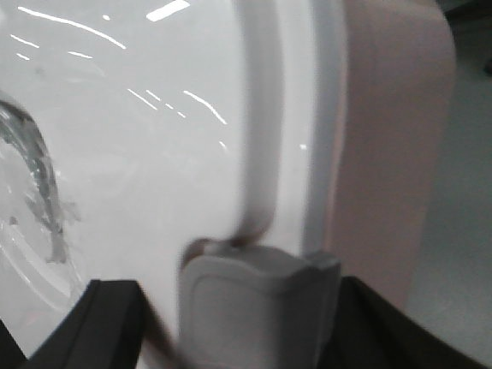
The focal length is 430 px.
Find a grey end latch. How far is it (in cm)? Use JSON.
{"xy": [258, 304], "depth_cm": 7.9}
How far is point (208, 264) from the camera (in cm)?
8.6
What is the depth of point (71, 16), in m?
0.11
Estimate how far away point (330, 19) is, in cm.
8.0
